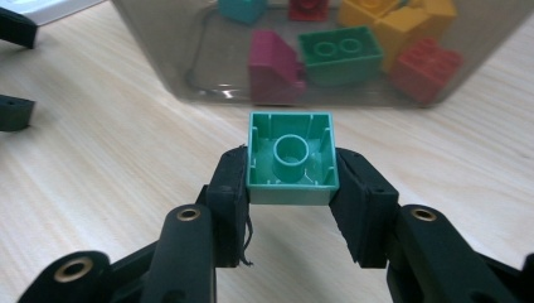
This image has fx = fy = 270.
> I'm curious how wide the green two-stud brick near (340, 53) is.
Around 3.9 centimeters across.
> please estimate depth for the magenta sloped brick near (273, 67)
Depth: 15.2 centimeters.
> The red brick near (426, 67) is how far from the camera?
14.9 centimeters or so.
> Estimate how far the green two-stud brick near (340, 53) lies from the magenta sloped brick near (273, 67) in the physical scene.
It comes to 3.6 centimeters.
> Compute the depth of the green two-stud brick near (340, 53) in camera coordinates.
14.2 centimeters.
